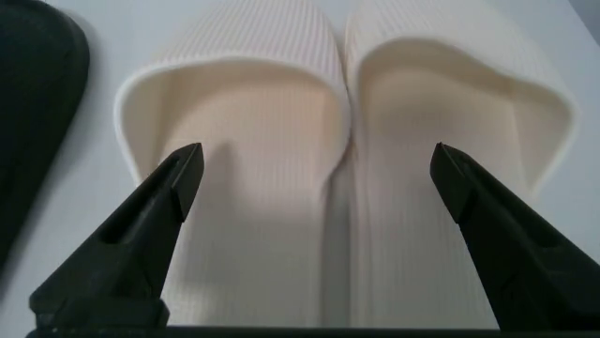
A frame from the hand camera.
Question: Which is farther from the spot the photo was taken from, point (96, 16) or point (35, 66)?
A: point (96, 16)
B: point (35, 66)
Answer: A

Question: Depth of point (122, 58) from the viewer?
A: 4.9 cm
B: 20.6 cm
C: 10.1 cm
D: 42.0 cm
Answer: B

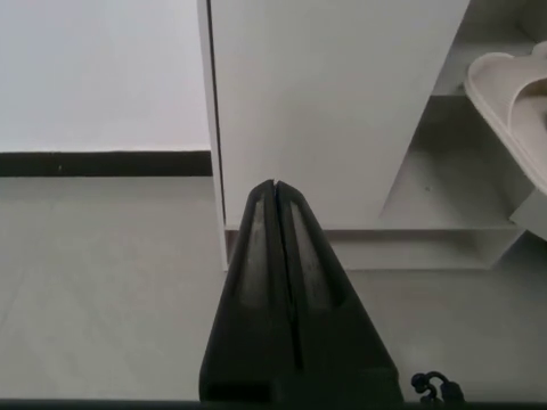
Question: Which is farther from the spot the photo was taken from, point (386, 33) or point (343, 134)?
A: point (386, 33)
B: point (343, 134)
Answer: B

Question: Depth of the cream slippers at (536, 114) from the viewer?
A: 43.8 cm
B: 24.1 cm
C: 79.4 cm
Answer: A

